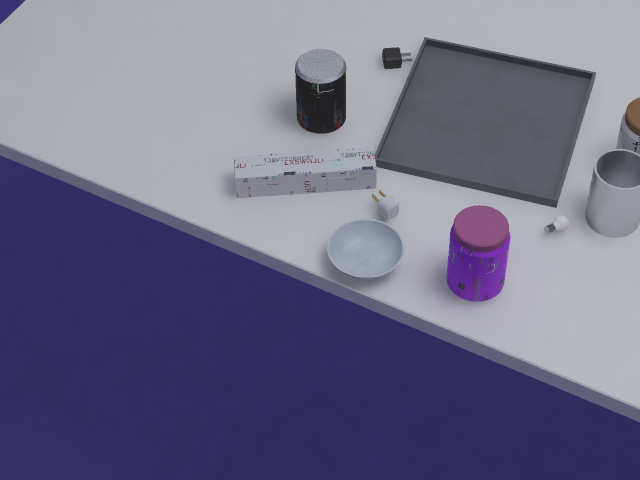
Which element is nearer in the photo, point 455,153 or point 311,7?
point 455,153

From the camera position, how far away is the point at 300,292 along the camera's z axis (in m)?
3.027

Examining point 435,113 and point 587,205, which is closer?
point 587,205

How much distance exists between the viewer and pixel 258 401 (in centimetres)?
284.6

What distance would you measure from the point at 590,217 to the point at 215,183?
0.535m

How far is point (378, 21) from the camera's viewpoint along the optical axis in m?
2.306

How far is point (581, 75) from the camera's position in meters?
2.206

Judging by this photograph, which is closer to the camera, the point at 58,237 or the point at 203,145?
the point at 203,145

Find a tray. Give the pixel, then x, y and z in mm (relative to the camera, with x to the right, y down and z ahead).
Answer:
[487, 121], at (250, -177, 2148)

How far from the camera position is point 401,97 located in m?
2.167

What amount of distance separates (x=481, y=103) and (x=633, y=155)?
0.289m

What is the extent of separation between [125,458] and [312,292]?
0.542 m

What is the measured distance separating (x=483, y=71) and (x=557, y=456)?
2.900 ft

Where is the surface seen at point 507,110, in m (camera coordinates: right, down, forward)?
(0.282, -0.195, 2.163)

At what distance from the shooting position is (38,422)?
2.820 m

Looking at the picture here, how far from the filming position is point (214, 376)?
288.7 cm

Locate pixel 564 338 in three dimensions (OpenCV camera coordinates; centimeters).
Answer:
(32.1, 12.9, 188.5)

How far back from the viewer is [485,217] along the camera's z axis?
1.870 meters

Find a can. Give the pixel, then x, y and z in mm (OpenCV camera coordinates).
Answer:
[320,91], at (1, -214, 2069)
